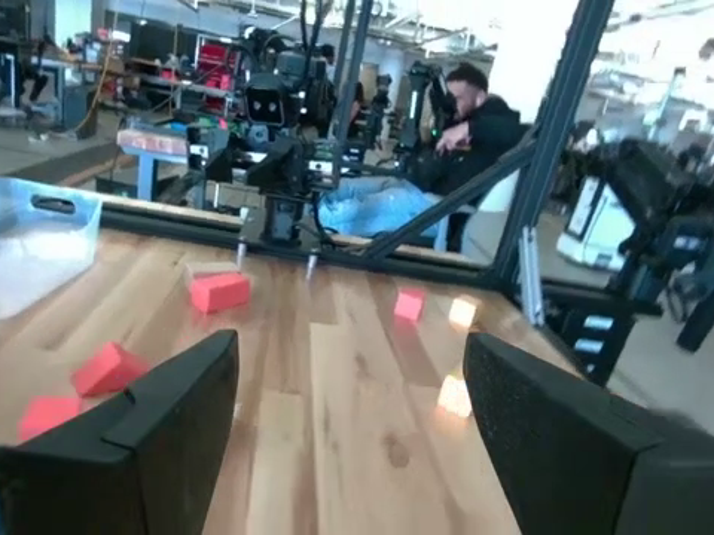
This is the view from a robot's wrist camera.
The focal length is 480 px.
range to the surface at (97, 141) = 383.8 cm
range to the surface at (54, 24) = 356.6 cm
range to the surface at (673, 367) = 257.0 cm
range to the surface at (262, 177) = 57.4 cm
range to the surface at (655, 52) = 353.0 cm
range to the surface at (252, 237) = 73.2 cm
